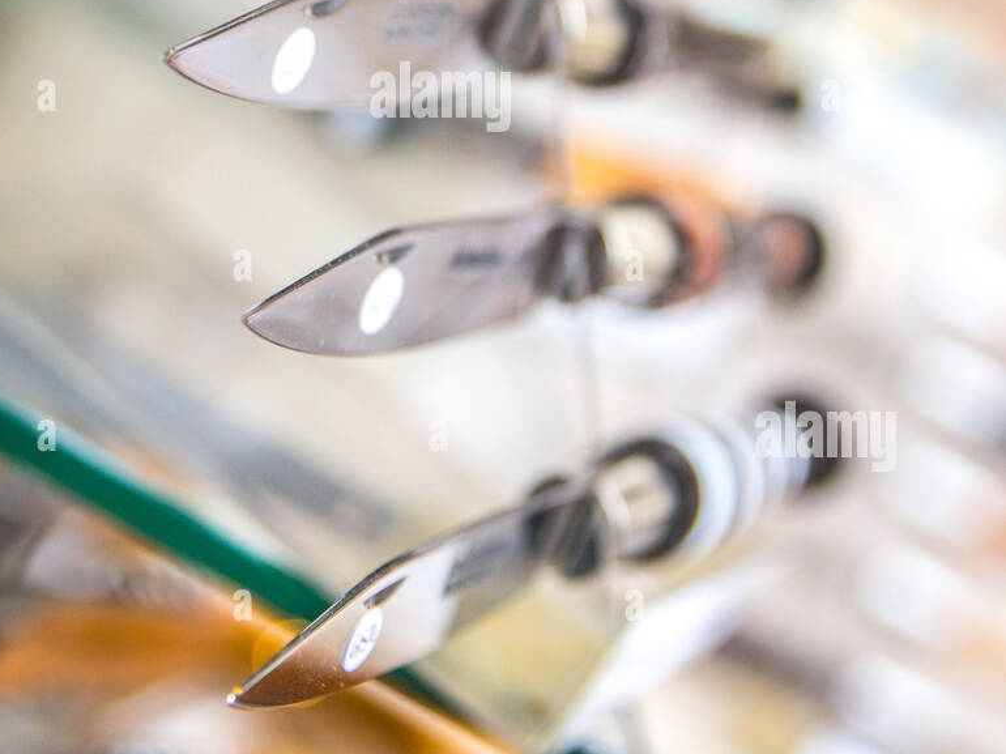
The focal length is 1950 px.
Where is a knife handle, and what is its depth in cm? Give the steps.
Pixel: (678, 494)
Opposite edges: (532, 541), (823, 443)
Apparent size = sqrt((823 - 532)^2 + (541 - 443)^2) = 307 px
Physical size: about 6.9 cm
Depth = focal length * physical size / apparent size = 1950 * 6.9 / 307 = 43.8 cm
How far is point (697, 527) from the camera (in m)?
0.432
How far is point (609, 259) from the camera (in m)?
0.425
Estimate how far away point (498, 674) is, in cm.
39.6
